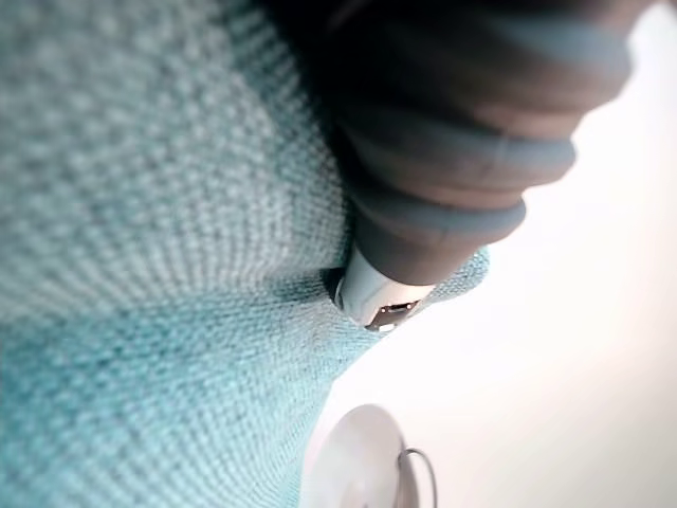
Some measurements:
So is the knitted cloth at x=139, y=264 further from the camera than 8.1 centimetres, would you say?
No
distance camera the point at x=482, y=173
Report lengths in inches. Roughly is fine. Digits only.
2
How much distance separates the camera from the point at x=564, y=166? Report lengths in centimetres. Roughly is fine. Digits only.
6
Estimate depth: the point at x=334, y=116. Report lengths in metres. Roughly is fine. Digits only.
0.07
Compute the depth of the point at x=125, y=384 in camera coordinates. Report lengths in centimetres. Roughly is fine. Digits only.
6
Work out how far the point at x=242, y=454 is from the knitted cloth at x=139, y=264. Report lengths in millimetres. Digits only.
66
